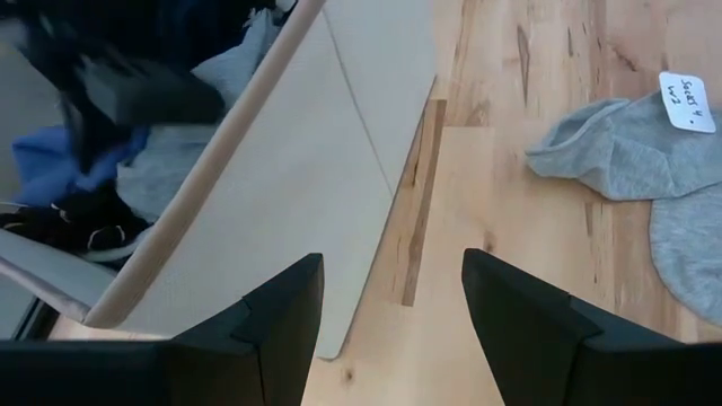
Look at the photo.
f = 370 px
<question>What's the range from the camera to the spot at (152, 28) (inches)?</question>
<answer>Depth: 8.7 inches.</answer>
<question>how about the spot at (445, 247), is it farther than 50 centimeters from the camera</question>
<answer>No</answer>
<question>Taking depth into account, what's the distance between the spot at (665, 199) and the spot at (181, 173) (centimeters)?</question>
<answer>33.0 centimeters</answer>
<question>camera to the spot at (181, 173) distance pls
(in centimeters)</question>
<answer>The depth is 22.4 centimeters.</answer>
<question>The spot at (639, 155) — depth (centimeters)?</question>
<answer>Its depth is about 26.7 centimeters.</answer>
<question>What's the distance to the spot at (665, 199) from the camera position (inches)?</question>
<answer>It's 10.2 inches away.</answer>
